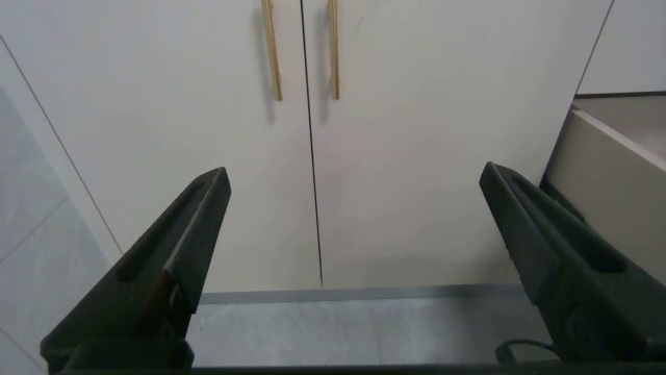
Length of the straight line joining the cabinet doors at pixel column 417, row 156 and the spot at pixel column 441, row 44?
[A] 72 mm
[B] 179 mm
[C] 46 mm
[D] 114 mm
B
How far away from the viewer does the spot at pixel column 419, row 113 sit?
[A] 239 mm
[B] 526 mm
B
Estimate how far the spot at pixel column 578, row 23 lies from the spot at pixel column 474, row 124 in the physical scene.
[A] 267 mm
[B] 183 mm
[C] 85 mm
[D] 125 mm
B
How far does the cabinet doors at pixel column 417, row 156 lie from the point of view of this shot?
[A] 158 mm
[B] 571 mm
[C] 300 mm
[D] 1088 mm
B
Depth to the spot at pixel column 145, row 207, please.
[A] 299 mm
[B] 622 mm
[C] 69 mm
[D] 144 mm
B
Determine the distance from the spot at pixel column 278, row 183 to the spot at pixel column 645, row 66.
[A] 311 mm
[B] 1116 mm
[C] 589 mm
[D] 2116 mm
C
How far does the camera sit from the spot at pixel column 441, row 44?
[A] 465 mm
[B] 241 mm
A
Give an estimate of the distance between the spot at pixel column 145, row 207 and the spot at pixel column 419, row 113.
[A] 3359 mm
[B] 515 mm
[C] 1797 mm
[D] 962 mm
B
